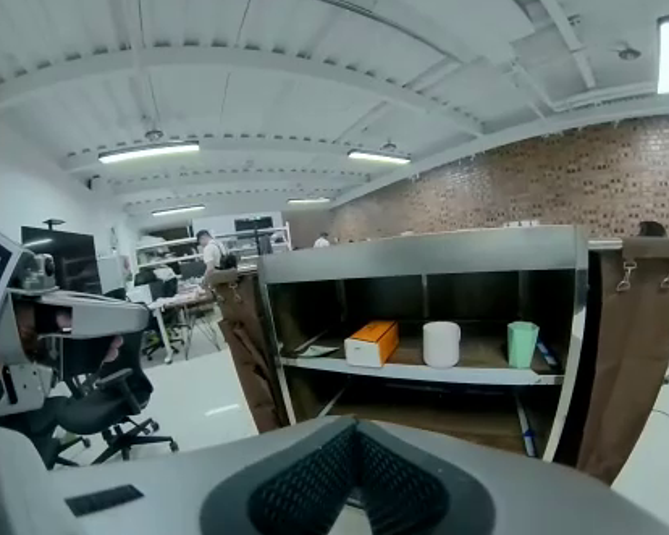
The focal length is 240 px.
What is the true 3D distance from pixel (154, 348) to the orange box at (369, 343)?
It's about 3.91m.
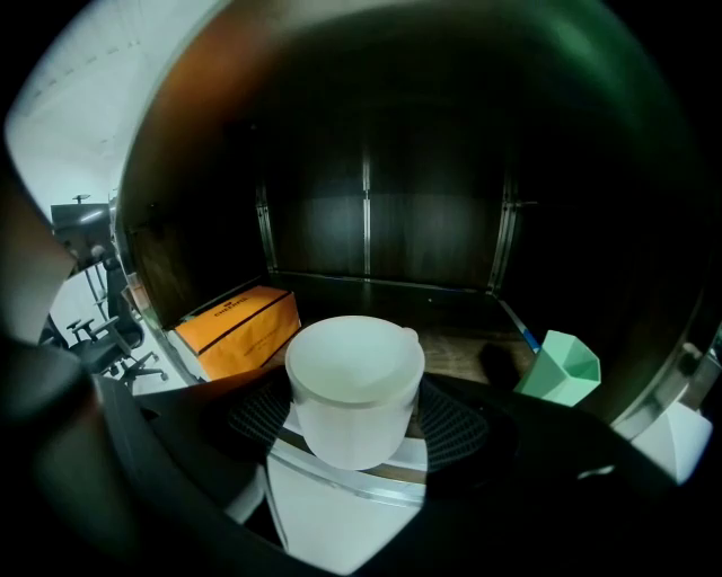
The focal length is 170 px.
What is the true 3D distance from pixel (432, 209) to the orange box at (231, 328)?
It's about 0.46m.
